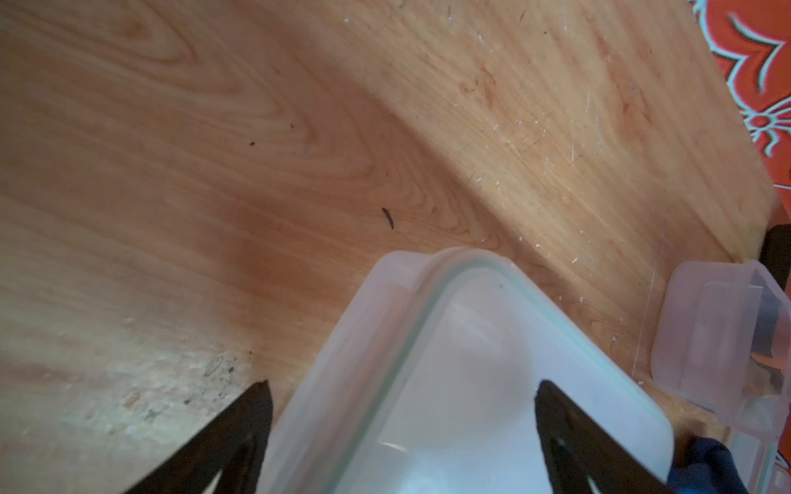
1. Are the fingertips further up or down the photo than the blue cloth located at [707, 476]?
up
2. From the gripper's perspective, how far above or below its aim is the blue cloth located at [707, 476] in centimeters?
25.5 down
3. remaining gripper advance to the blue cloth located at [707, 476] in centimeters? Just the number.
9.2
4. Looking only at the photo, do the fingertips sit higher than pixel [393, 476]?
yes
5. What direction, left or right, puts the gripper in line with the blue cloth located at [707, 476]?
right
